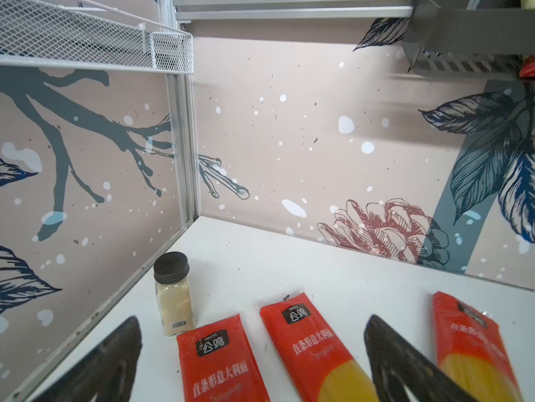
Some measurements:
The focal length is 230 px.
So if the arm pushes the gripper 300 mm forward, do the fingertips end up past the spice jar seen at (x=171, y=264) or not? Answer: yes
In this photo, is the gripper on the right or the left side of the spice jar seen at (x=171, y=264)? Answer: right
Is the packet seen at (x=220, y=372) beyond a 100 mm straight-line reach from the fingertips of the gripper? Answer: yes
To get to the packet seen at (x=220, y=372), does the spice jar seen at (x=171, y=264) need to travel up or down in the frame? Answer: down
